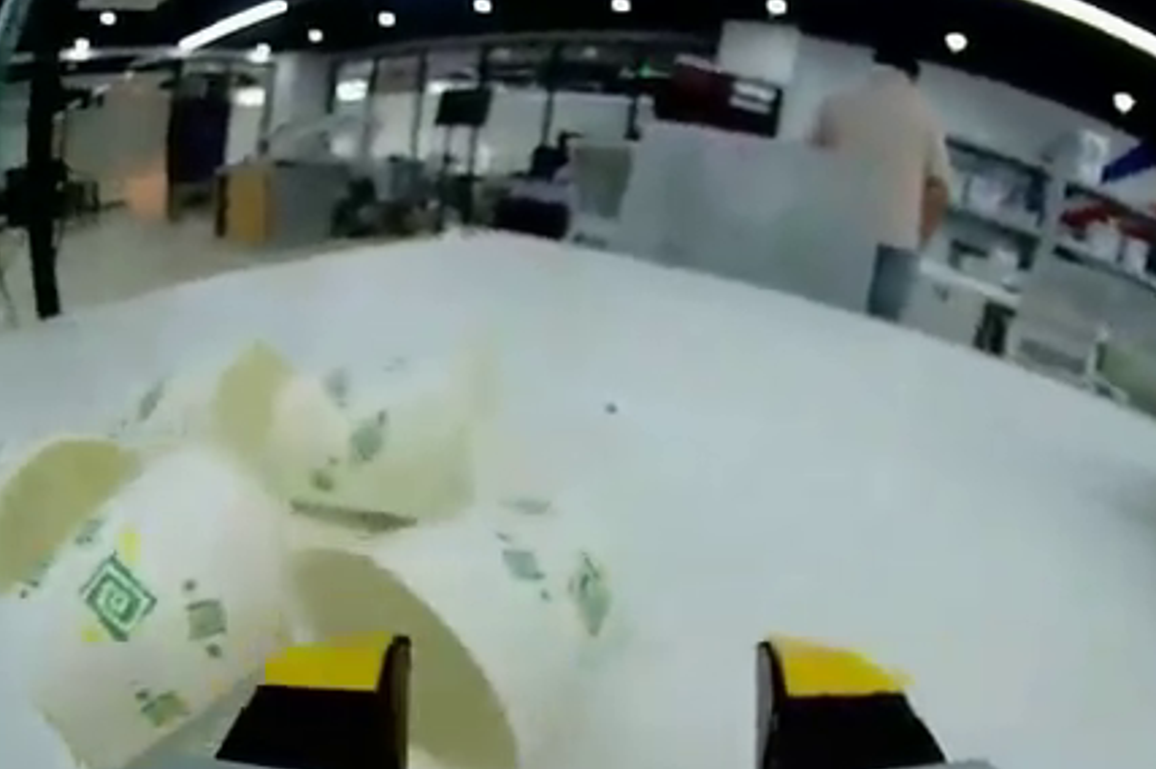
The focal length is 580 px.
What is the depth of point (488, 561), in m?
0.12
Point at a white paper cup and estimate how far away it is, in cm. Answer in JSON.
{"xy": [374, 442], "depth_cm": 19.4}
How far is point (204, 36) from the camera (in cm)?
419.9
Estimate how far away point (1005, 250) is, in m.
3.66
